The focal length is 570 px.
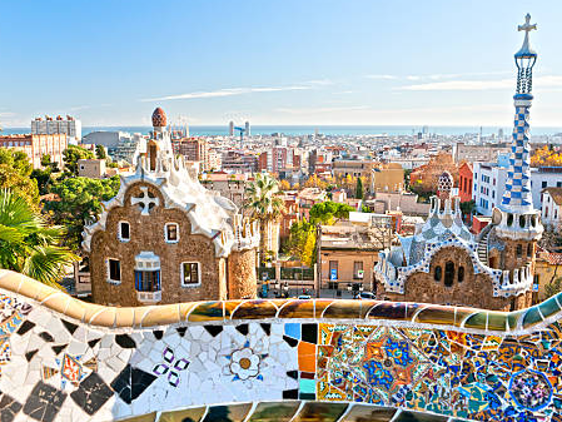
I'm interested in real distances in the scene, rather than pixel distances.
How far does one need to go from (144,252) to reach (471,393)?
35.8 ft

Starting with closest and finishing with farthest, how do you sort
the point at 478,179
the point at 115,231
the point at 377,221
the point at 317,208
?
the point at 115,231, the point at 377,221, the point at 317,208, the point at 478,179

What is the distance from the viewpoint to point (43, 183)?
43.1 meters

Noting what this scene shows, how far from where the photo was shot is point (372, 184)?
7157 cm

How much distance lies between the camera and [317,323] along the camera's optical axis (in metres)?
5.59

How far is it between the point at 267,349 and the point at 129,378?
132cm

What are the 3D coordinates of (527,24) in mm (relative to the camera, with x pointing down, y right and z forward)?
(-4822, 6373, 14671)

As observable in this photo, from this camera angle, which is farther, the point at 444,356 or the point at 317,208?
the point at 317,208

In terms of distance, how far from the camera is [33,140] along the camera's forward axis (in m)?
76.7

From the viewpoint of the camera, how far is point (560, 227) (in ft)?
129

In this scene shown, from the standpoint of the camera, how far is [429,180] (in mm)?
69461

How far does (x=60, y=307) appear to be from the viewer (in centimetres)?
518

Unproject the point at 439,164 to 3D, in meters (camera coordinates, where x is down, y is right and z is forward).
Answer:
(-5.78, 19.85, 70.84)

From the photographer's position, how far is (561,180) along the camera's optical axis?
46.5 meters

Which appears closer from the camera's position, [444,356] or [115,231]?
[444,356]

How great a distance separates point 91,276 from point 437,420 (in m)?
12.4

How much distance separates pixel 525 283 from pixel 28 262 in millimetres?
11098

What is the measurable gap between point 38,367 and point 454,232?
1057 cm

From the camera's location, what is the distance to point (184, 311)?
552 centimetres

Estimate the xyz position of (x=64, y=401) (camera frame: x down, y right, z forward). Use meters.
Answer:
(1.71, -1.94, 5.06)

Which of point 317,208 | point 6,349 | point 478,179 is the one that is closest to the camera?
point 6,349

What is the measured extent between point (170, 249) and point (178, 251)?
0.20 m

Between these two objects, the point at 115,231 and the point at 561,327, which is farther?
the point at 115,231
